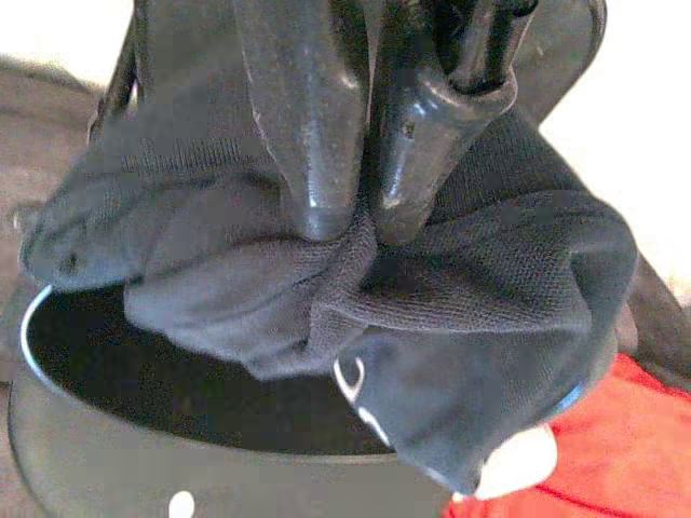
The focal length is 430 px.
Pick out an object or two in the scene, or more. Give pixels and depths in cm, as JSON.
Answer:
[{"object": "dark knit garment", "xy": [433, 290], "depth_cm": 9.3}]

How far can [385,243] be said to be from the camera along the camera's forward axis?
9.8cm

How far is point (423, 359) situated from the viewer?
13.6 cm

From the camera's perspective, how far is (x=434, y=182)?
0.243 feet

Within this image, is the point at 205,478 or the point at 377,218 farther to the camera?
the point at 205,478

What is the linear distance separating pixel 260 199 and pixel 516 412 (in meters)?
0.100

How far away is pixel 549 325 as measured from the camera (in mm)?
90

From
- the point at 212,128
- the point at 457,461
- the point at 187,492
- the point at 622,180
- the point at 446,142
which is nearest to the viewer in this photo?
the point at 446,142

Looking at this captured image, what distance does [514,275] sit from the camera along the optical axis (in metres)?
0.094

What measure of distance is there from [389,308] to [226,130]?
6.9 cm

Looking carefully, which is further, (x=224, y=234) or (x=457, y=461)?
(x=457, y=461)

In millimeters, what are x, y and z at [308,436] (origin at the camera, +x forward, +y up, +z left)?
(345, -140, 31)

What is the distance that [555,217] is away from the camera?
0.098 m

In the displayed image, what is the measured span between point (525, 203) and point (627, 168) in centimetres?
92.5

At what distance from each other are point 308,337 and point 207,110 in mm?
69

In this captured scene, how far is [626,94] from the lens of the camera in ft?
2.413

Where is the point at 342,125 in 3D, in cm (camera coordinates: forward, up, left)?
(6.1, 2.0, 0.1)

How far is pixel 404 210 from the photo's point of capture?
83 millimetres
